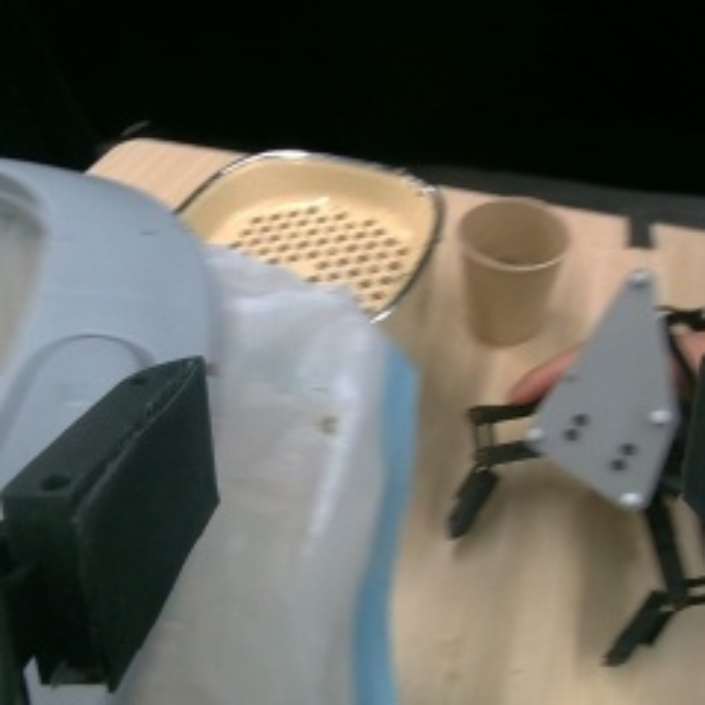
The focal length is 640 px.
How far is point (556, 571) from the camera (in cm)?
34.5
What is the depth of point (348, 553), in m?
0.155
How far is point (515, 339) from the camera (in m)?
0.446
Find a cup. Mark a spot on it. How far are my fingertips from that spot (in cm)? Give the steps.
Where the fingertips would meet: at (442, 395), depth ≈ 11.4 cm
Cup: at (509, 230), depth ≈ 44.1 cm
Ahead = object depth - fingertip depth = 44.1 - 11.4 = 32.7 cm
Right of the fingertips ≈ 7.4 cm
Down from the fingertips ≈ -9.2 cm
Straight-line distance = sqrt(ahead^2 + right^2 + down^2) = sqrt(32.7^2 + 7.4^2 + (-9.2)^2) = 34.8 cm
